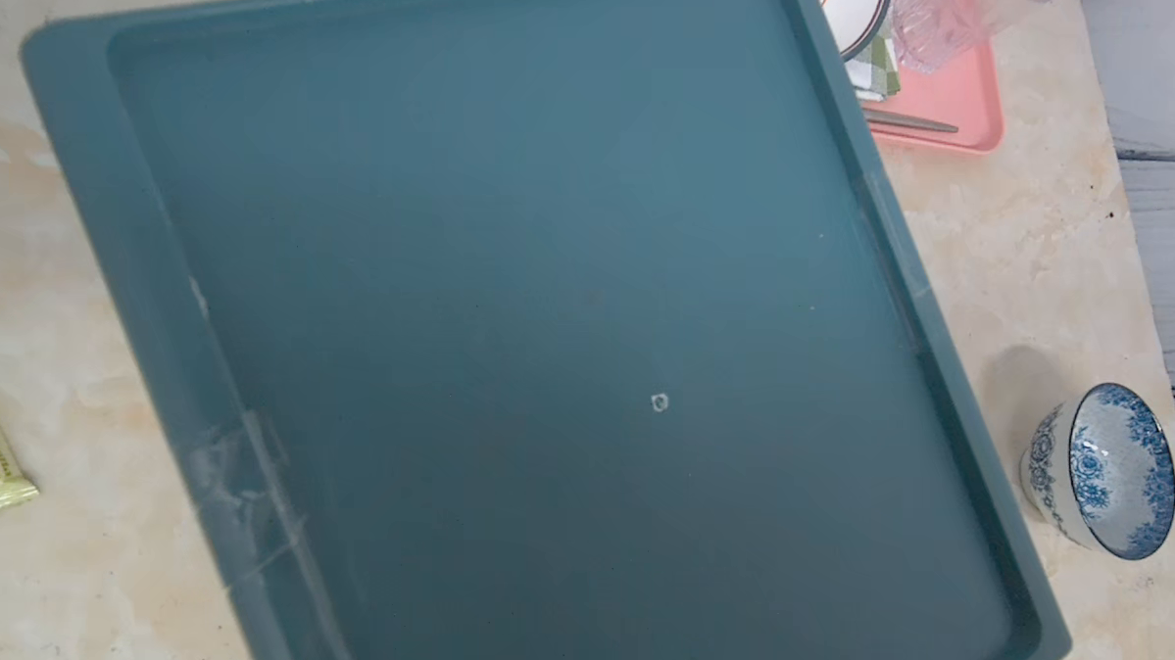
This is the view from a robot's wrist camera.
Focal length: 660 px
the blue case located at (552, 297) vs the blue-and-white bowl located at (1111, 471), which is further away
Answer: the blue-and-white bowl
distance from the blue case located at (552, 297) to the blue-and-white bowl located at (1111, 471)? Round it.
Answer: 56 centimetres
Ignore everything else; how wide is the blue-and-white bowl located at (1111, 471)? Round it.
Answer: 12 centimetres
